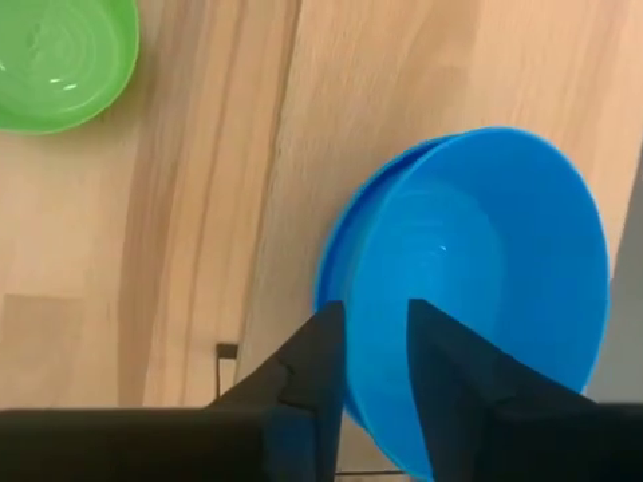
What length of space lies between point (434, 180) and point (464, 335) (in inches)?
4.01

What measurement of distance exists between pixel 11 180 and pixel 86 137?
5.2 cm

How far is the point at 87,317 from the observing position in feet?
0.984

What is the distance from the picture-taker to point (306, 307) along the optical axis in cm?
18.4

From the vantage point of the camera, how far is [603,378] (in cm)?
156.8

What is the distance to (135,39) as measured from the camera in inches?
10.01

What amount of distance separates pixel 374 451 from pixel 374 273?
0.090 m

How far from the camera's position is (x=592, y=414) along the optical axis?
0.134ft

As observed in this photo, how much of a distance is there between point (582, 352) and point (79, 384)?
12.09 inches

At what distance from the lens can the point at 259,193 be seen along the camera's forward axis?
1.056ft

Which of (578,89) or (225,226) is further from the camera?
(225,226)

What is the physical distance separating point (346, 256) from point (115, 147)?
21.8cm

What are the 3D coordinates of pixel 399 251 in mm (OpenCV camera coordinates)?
(33, 4, 180)

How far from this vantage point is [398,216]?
0.576ft

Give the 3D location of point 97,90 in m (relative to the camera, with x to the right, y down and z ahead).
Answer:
(-0.142, -0.096, 0.281)

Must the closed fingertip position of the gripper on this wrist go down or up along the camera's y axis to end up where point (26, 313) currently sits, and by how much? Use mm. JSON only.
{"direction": "down", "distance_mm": 29}

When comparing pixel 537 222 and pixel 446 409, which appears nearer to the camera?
pixel 446 409

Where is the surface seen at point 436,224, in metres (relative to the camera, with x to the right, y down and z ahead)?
(0.049, -0.007, 0.183)

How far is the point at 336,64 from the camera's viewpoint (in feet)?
0.580

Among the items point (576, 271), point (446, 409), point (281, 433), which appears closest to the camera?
point (281, 433)

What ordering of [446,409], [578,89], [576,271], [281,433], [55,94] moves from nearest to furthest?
[281,433] → [446,409] → [576,271] → [578,89] → [55,94]

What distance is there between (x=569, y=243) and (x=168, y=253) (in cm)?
25.0

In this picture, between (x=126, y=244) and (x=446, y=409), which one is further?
(x=126, y=244)

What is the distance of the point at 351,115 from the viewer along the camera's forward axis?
0.181 m

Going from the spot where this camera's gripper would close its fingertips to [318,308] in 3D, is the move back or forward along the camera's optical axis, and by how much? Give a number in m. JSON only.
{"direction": "forward", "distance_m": 0.049}

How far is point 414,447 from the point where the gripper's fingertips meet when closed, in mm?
69

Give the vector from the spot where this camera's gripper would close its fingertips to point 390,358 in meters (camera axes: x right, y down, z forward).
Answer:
(0.013, 0.029, 0.067)
